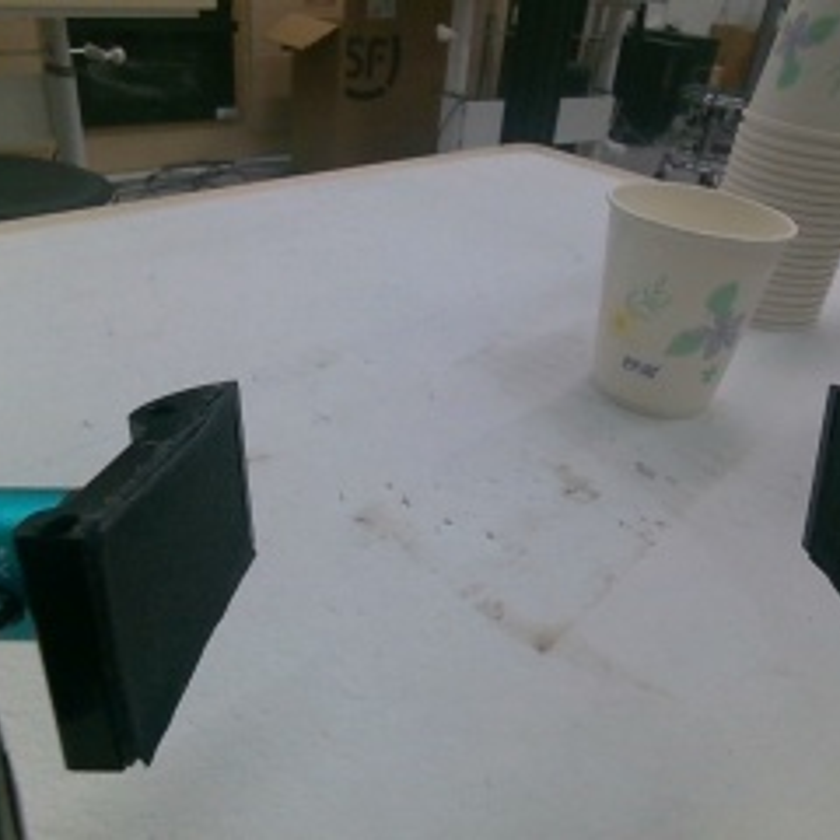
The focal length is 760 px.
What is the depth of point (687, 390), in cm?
30.9
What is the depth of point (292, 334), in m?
0.341
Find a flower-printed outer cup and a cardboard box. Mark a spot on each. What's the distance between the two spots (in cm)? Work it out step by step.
Flower-printed outer cup: pixel (694, 239), depth ≈ 26.8 cm
Cardboard box: pixel (365, 47), depth ≈ 240.7 cm
Difference in the image plane ≈ 118.6 cm
Depth difference = 240.7 - 26.8 = 213.9 cm
Straight-line distance = √(difference in the image plane² + depth difference²) = √(118.6² + 213.9²) = 244.6 cm
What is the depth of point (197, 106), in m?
2.610
